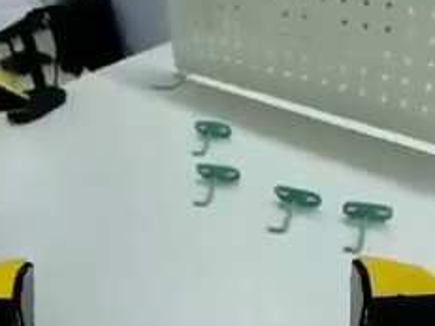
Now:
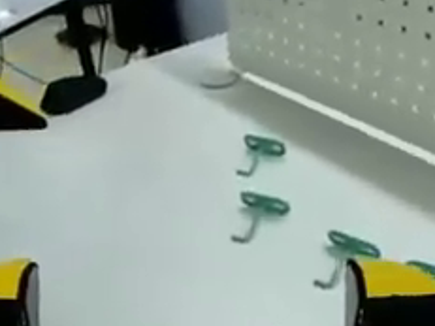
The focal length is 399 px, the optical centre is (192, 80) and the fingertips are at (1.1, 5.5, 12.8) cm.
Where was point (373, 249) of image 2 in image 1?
[318, 199]
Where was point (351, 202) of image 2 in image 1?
[294, 168]
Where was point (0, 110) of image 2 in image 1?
out of view
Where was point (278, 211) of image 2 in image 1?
[230, 178]
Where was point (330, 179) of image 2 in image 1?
[273, 152]
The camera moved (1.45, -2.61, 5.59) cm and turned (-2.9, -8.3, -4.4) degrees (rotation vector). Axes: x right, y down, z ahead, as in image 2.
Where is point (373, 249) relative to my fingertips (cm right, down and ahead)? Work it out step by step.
Match in image 1: (318, 199)
Lens distortion: too large to triangulate
Depth by eye ≈ 25.3 cm
Right of the camera ≈ 13.3 cm
Down from the camera ≈ 12.5 cm
From the fingertips = (right, down, depth) - fingertips = (13.3, 12.5, 25.3) - (1.1, 5.5, 12.8) = (12.2, 7.0, 12.5) cm
Between the fingers? no
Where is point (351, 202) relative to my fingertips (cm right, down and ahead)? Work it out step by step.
Match in image 1: (294, 168)
Lens distortion: too large to triangulate
Depth by eye ≈ 31.6 cm
Right of the camera ≈ 13.7 cm
Down from the camera ≈ 10.6 cm
From the fingertips = (right, down, depth) - fingertips = (13.7, 10.6, 31.6) - (1.1, 5.5, 12.8) = (12.6, 5.1, 18.8) cm
Between the fingers? no
